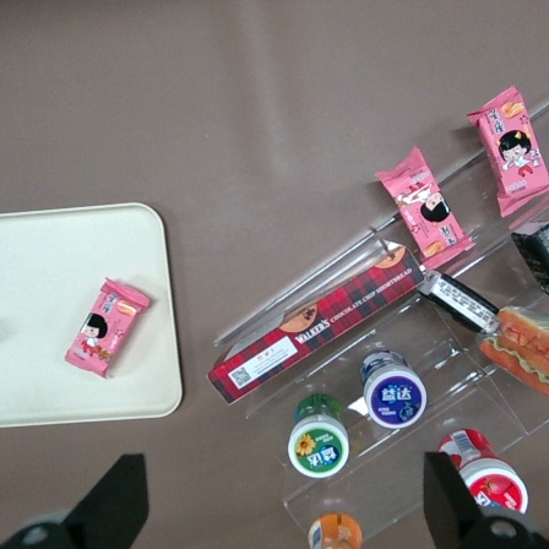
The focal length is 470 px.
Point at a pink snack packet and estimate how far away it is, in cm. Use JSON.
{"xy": [503, 121], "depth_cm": 49.2}
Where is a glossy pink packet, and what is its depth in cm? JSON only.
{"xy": [409, 183], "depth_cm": 50.0}
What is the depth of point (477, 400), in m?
0.587
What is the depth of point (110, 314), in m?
0.552
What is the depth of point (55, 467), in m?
0.611
